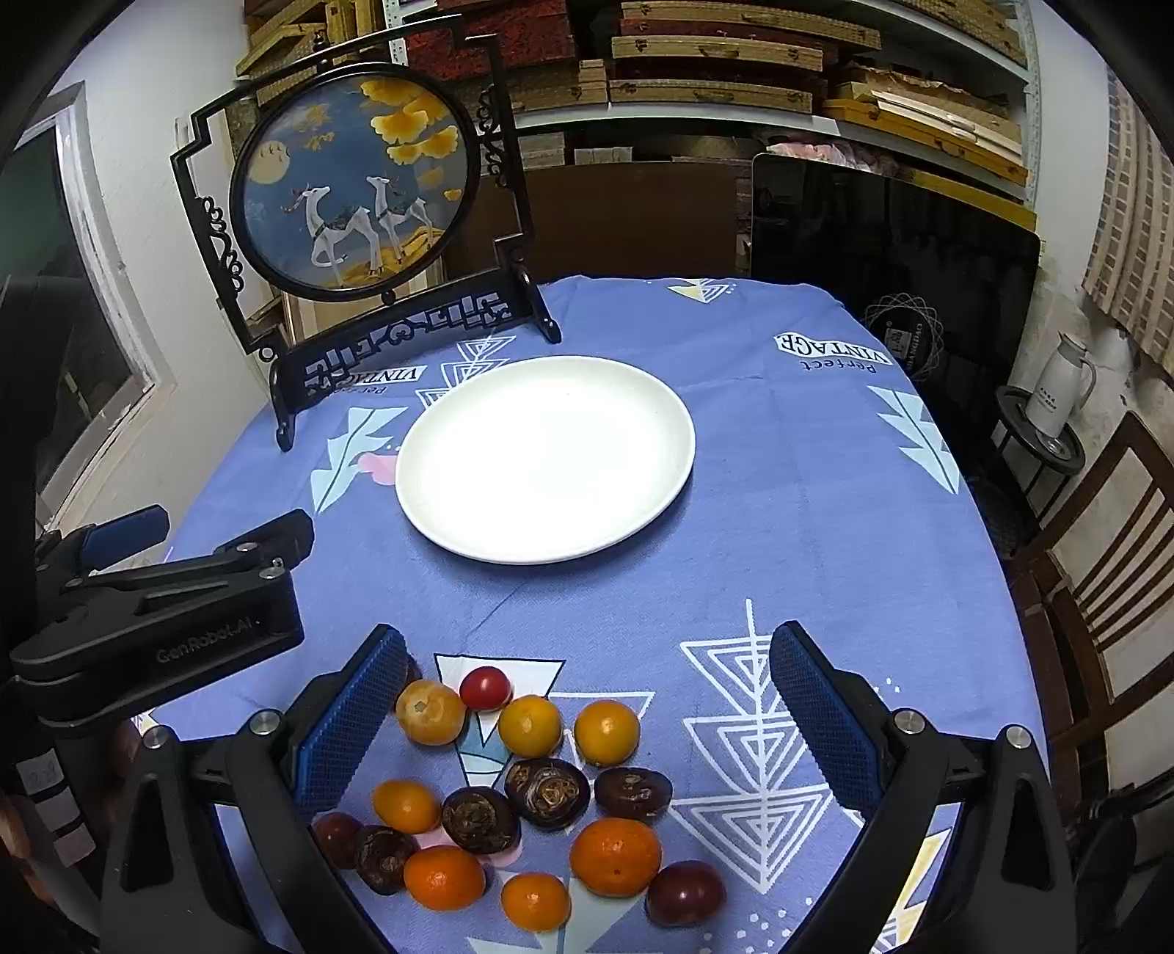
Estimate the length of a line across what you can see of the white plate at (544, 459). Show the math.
Physical span ≈ 25.1 cm
Edges: (396, 490), (693, 430)
Span in the image = √((693 − 396)² + (490 − 430)²) = 303 px
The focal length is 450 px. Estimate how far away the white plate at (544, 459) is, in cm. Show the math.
Depth = focal length × physical span ÷ span in the image = 450 × 25.1 ÷ 303 = 37.3 cm
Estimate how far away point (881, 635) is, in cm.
25.5
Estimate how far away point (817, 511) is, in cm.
33.2
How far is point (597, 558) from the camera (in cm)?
33.0
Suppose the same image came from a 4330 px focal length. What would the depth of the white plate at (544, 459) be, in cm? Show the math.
Depth = focal length × physical span ÷ span in the image = 4330 × 25.1 ÷ 303 = 358.7 cm
